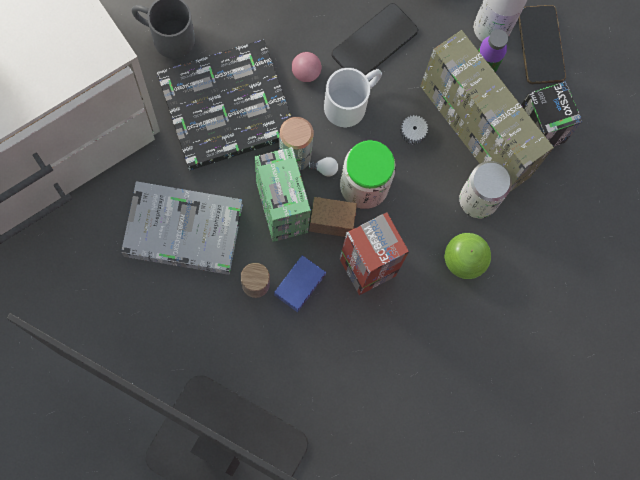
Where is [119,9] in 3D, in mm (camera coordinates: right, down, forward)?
(-344, -396, 2003)

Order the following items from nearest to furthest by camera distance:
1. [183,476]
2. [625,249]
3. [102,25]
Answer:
[102,25] < [183,476] < [625,249]

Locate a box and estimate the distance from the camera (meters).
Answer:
[373,253], 1.727 meters

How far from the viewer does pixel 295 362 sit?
1.883 metres

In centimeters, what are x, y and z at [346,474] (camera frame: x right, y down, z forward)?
(4.2, 37.1, 184.7)

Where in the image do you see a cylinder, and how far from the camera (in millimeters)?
(255, 280), 1844 millimeters

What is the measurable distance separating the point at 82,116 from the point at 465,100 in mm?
597

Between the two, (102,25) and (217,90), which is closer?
(102,25)

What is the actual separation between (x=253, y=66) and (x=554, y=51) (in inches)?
20.42

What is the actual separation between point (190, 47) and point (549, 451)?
894 millimetres

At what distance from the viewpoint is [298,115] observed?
197.4cm

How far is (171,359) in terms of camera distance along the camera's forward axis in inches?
73.86

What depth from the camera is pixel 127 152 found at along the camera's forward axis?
191.6 centimetres

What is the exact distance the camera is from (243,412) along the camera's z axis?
185.2 cm

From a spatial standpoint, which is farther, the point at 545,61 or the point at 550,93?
the point at 545,61

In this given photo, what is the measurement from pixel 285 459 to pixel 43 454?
38.1 centimetres

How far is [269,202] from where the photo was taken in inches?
70.17

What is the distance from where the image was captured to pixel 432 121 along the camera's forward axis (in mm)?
1981

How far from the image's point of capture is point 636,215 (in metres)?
1.959
